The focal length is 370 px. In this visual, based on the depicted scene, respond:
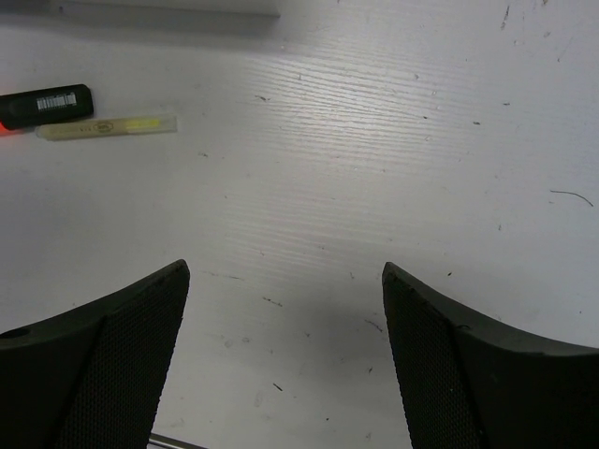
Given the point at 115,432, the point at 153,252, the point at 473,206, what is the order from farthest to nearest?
the point at 153,252 > the point at 473,206 > the point at 115,432

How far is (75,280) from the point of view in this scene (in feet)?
1.031

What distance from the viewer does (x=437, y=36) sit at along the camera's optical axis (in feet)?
0.804

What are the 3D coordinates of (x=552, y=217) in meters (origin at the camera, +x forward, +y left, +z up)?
(0.248, -0.173, 0.009)

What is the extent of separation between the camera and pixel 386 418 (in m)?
0.285

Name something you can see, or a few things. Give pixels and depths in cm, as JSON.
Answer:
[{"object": "stick", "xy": [108, 126], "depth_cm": 28.0}, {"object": "marker", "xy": [47, 105], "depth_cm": 28.3}]

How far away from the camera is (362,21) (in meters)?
0.252

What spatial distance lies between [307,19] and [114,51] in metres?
0.152

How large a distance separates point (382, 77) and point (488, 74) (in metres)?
0.070

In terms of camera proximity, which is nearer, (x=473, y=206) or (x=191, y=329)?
(x=473, y=206)

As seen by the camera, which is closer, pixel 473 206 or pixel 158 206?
pixel 473 206

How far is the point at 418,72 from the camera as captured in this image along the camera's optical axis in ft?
0.820

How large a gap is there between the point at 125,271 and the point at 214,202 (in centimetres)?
10.0

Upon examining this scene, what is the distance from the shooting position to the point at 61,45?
289 mm

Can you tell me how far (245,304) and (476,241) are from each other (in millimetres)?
179

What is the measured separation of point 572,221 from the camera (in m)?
0.246

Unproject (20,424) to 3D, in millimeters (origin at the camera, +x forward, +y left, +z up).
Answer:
(64, 49, -34)

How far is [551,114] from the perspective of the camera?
240mm
